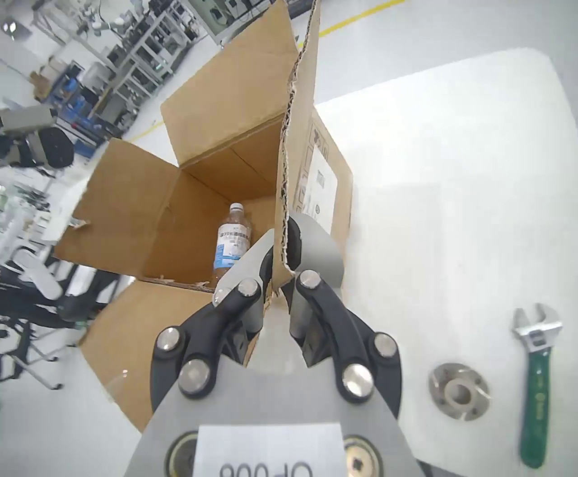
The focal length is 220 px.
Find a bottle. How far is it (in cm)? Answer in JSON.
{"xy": [233, 236], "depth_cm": 42.4}
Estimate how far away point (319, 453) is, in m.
0.043
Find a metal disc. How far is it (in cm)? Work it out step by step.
Location: (460, 393)
Edges: (430, 376), (487, 407)
Apparent span = sqrt((487 - 430)^2 + (407 - 376)^2) = 65 px
Real span ≈ 6.1 cm
Distance = focal length * real span / apparent span = 220 * 6.1 / 65 = 20.6 cm
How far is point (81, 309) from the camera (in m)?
1.683
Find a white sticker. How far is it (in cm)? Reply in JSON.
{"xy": [305, 449], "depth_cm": 4.4}
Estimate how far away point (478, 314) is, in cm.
22.9
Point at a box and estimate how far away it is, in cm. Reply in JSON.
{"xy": [245, 129], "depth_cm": 32.3}
